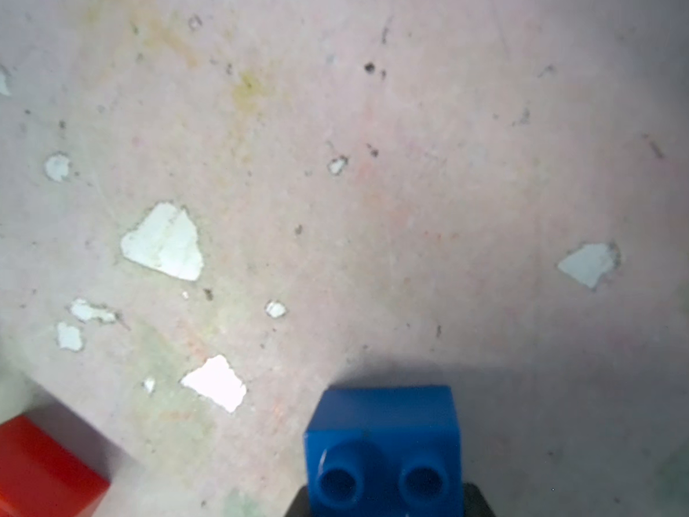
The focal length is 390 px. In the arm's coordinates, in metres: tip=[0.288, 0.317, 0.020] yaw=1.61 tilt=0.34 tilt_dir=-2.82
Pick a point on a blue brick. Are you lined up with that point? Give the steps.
Blue brick: at (382, 440)
Going straight down, the gripper lands at: (379, 498)
Error right in the image ~ 0.002 m
Error up in the image ~ 0.022 m
Image right, in the arm's axes = (cos(yaw), sin(yaw)) = (cos(1.61), sin(1.61)) = (-0.039, 0.999)
Image up, in the arm's axes = (-sin(yaw), cos(yaw)) = (-0.999, -0.039)
Move = error right * image right + error up * image up = 0.002 * (-0.039, 0.999) + 0.022 * (-0.999, -0.039) = (-0.022, 0.001) m
New position = tip + move = (0.288, 0.317) + (-0.022, 0.001) = (0.266, 0.318) m
Distance to move = sqrt((-0.022)**2 + 0.001**2) = 0.022 m
Lined up (within 0.02 m)? 0.022 >= 0.02, so no
